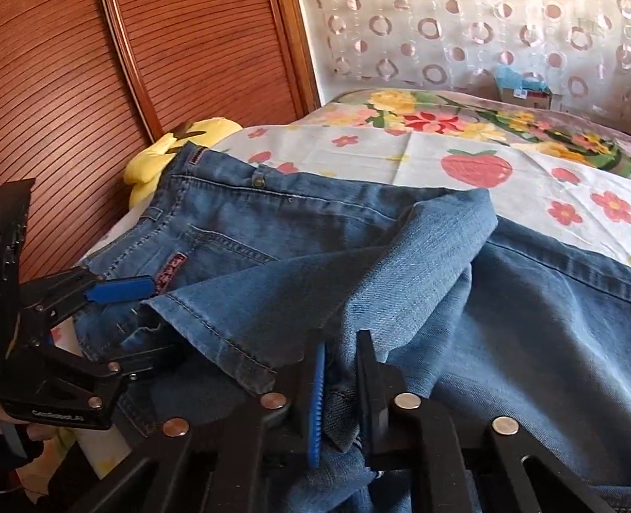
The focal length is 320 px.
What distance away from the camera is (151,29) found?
700 mm

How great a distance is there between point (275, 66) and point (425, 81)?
110.3 centimetres

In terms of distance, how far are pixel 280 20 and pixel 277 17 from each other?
18mm

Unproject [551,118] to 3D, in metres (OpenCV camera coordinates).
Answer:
(0.962, -0.581, 0.999)

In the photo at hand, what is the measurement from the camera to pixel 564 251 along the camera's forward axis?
16.7cm

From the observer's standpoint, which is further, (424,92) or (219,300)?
(424,92)

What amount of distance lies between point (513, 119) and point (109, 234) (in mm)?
1324

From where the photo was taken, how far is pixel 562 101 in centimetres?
133.1

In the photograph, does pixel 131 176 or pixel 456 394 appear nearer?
pixel 456 394

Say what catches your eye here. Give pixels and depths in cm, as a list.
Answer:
- bed [574, 186]: 27.5 cm
- pants [391, 269]: 14.3 cm

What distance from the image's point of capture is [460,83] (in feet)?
5.46

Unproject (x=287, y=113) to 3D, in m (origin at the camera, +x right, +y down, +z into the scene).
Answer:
(-0.128, -0.617, 1.316)

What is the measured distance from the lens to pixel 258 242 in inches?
10.03

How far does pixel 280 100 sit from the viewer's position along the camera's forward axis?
49.59 inches

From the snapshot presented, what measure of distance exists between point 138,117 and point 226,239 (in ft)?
2.55

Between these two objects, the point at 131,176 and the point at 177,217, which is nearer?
the point at 177,217

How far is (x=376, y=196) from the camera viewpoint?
254 millimetres

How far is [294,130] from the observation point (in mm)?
489
